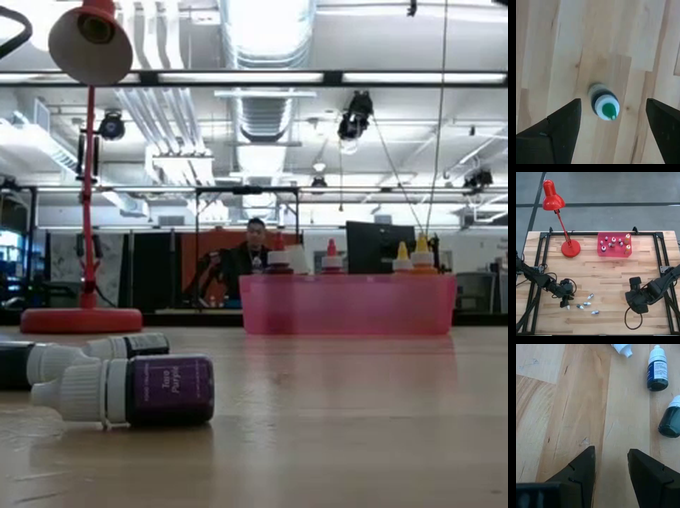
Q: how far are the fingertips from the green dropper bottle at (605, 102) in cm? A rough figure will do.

6 centimetres

